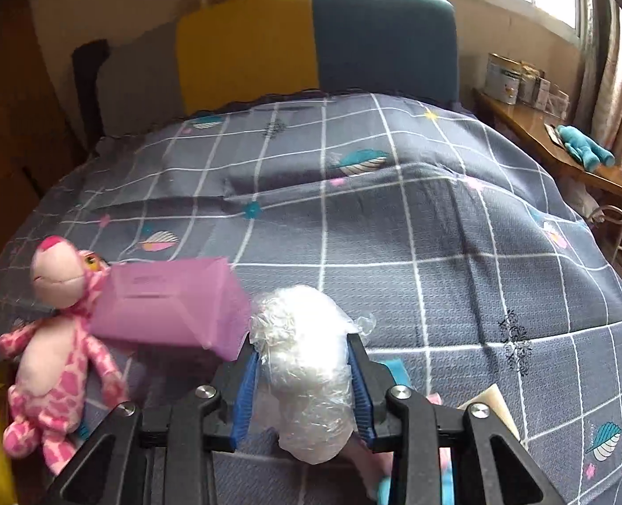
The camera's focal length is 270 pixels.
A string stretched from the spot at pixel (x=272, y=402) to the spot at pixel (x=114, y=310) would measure 13 centimetres.
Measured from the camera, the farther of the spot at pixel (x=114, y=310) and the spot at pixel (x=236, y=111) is the spot at pixel (x=236, y=111).
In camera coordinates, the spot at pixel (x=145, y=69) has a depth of 57 centimetres.
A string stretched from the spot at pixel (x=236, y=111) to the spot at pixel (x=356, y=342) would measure 60 centimetres.
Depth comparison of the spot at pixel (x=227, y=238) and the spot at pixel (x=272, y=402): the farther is the spot at pixel (x=227, y=238).
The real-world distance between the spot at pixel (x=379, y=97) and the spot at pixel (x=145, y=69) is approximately 68 centimetres.
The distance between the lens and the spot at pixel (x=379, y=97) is 49 centimetres.
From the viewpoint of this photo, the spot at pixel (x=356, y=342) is 10 centimetres away.
